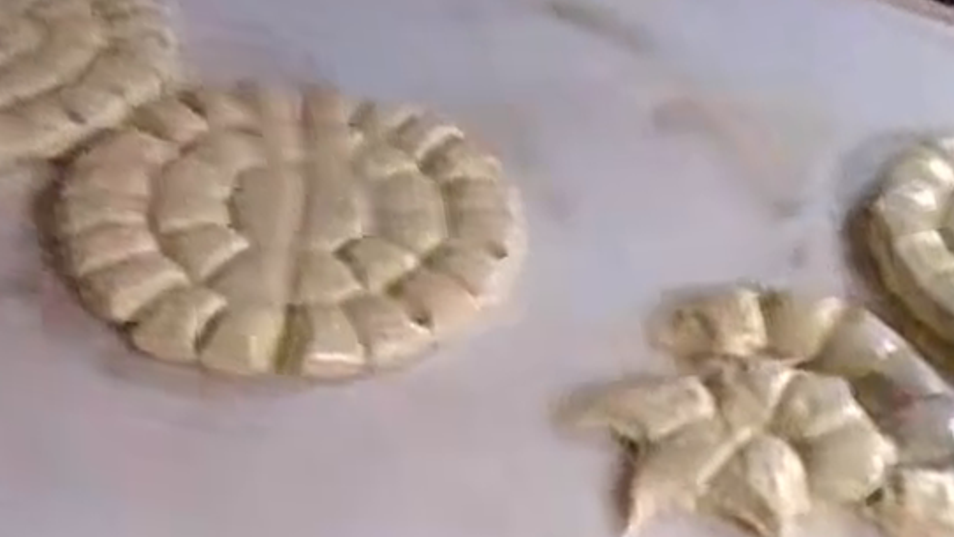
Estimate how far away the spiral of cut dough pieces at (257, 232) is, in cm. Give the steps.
Edges: (50, 220), (520, 243)
Actual size ≈ 30.9 cm
Apparent size = √((520 - 50)² + (243 - 220)²) = 471 px
Focal length ≈ 1370 px
Distance = focal length × actual size / apparent size = 1370 × 30.9 / 471 = 89.9 cm
